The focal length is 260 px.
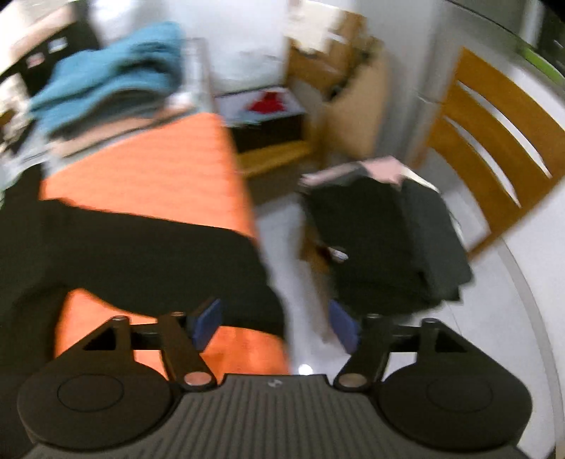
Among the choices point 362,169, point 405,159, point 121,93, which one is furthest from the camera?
point 405,159

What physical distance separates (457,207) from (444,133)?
0.76 meters

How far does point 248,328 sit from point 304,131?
80.1cm

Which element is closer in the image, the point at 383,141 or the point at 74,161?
the point at 74,161

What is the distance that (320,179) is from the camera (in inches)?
24.60

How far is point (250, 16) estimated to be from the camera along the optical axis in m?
0.77

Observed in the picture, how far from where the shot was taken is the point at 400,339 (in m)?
0.08

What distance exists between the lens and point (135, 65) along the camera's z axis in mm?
296

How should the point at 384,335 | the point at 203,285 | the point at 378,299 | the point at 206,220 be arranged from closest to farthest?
the point at 384,335 → the point at 203,285 → the point at 206,220 → the point at 378,299

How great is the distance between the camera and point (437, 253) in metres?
0.42

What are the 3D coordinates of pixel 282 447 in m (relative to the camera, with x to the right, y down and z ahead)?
(0.001, 0.038, 0.036)

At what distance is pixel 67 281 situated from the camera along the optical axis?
20.9 centimetres

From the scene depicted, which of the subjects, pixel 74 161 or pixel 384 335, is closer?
pixel 384 335

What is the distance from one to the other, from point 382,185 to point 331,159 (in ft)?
1.40

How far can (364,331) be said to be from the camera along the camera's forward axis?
0.08 metres

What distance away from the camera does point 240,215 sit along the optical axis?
270 millimetres

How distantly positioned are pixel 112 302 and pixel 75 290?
2.45 inches

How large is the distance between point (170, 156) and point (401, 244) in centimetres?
41.5

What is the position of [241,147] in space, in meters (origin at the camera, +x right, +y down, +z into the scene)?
(-0.123, -0.320, 0.860)

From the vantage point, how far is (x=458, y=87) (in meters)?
0.48

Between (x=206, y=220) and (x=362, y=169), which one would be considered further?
(x=362, y=169)

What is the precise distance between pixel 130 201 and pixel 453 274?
0.55 m

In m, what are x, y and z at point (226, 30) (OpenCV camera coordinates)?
(-0.208, -0.862, 0.811)
